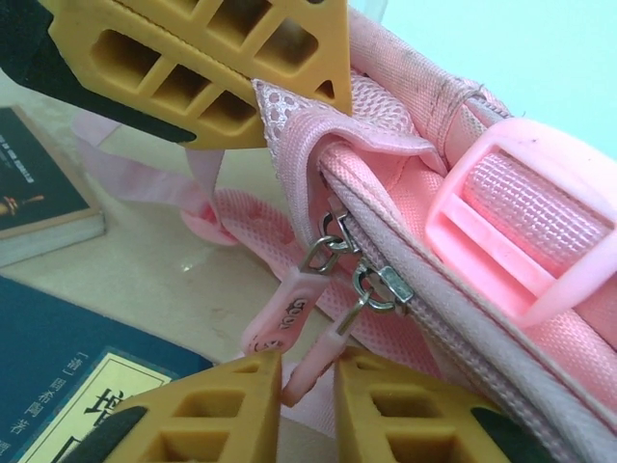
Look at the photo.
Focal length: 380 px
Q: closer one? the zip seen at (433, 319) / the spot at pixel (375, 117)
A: the zip seen at (433, 319)
